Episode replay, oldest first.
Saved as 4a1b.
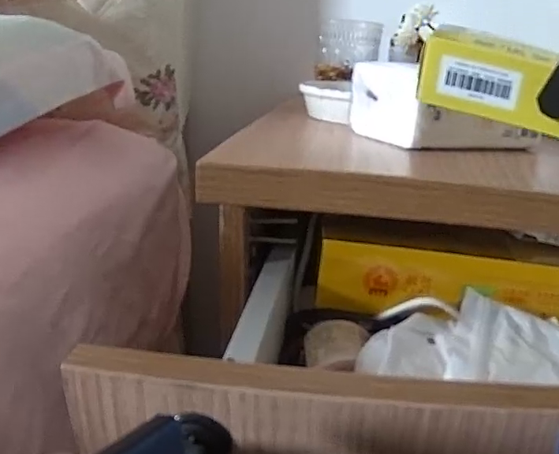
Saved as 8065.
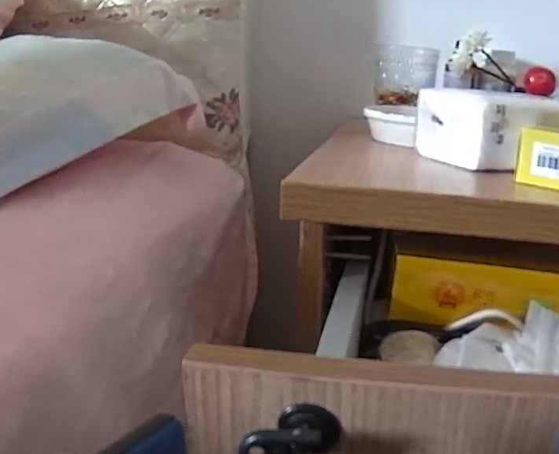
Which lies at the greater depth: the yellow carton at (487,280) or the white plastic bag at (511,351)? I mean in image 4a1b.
The yellow carton
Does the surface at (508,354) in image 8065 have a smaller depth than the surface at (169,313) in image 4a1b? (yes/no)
Yes
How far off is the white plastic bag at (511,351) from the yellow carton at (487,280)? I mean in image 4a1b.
Around 63 mm
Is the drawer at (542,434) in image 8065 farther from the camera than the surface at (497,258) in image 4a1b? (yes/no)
No
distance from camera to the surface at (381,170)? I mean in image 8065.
Around 414 mm
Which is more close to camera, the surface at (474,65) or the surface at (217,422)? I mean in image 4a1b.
The surface at (217,422)
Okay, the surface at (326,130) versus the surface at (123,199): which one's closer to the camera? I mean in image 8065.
The surface at (123,199)
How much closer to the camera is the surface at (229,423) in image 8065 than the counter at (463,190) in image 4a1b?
108 mm
